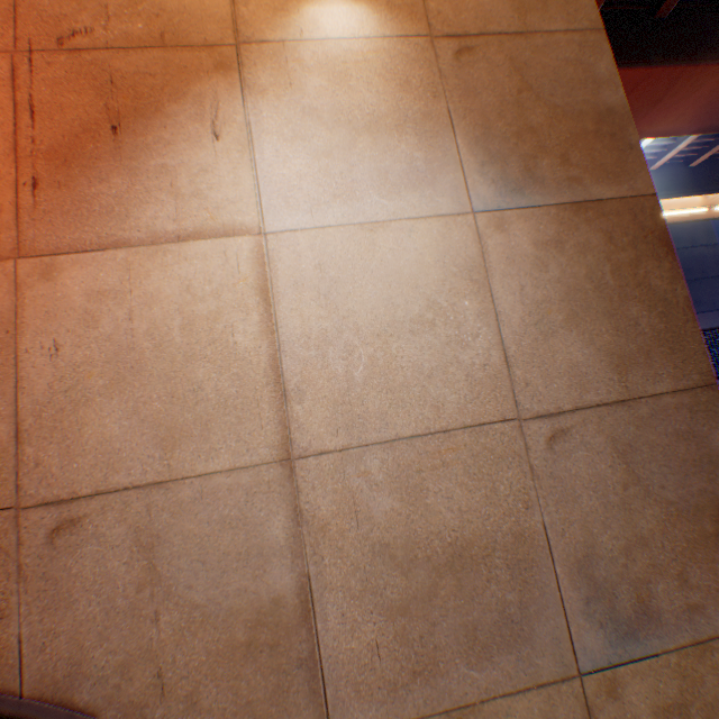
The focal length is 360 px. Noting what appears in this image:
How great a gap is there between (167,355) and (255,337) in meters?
0.54

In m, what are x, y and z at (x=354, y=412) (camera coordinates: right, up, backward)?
(-0.03, -0.34, -2.27)

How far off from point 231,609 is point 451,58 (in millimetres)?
4099

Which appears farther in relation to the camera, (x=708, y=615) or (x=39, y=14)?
(x=39, y=14)

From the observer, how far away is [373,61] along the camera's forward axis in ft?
9.00

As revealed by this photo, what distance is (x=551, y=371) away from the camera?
8.03ft

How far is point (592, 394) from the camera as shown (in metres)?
2.45

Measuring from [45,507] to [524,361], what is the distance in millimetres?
3024

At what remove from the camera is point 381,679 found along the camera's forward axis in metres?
2.03

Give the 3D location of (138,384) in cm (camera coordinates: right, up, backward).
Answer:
(-134, -15, -218)

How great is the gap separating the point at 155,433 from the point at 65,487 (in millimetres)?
548

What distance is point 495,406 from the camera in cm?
237

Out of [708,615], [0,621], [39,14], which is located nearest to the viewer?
[0,621]

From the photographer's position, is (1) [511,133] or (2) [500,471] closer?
(2) [500,471]

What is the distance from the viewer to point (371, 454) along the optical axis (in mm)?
2238

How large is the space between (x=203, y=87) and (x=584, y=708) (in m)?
4.69

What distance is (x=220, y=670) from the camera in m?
1.96

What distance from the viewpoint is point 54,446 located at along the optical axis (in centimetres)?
207

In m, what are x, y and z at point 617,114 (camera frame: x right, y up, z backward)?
(2.06, 1.97, -2.88)

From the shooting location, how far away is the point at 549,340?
2.49m

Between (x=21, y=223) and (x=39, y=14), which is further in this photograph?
(x=39, y=14)

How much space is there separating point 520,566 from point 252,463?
5.78ft

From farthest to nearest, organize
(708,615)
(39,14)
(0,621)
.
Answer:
(39,14) → (708,615) → (0,621)
